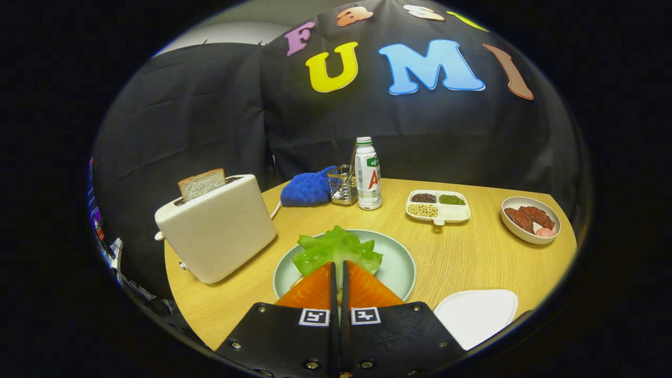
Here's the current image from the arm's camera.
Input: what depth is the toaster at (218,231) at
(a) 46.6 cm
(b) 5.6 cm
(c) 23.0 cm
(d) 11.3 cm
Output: c
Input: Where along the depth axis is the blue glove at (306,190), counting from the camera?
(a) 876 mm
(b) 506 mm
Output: b
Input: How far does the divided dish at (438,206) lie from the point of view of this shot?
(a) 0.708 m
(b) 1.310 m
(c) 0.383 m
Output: c
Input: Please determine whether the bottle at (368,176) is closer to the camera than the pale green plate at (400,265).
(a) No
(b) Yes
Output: a
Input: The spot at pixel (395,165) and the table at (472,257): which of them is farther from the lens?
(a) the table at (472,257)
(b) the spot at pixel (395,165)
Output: b
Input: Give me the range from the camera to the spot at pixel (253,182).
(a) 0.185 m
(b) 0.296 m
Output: b
